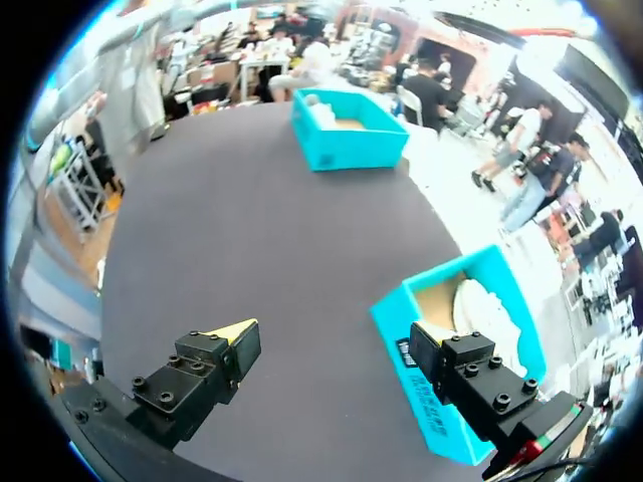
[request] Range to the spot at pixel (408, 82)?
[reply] 151.8 cm
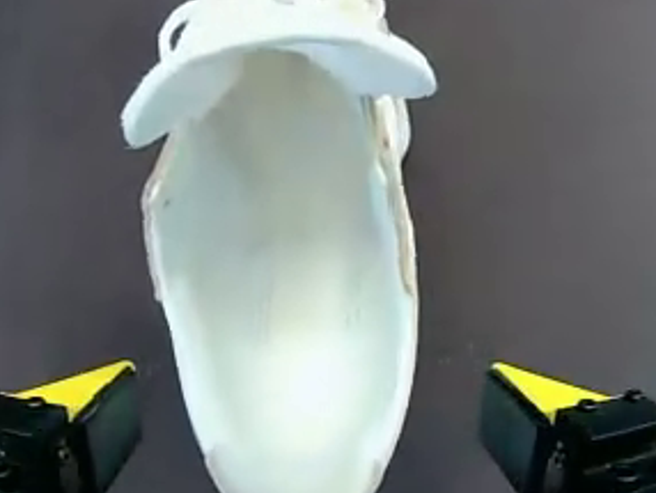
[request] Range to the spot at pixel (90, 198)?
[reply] 24.9 cm
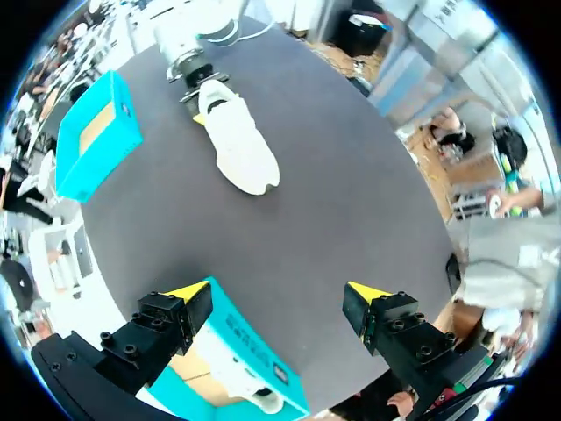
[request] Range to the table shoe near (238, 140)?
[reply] 32.8 cm
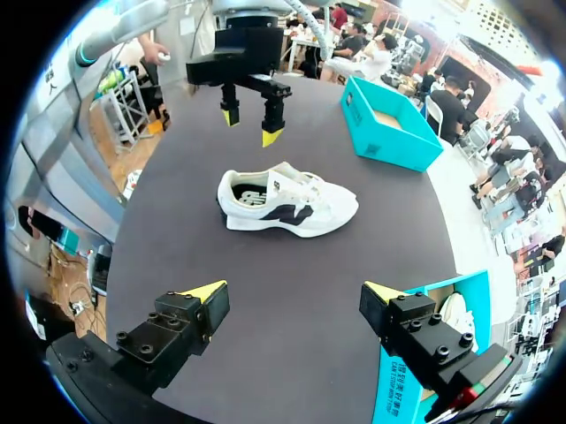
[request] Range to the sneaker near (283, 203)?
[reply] 31.9 cm
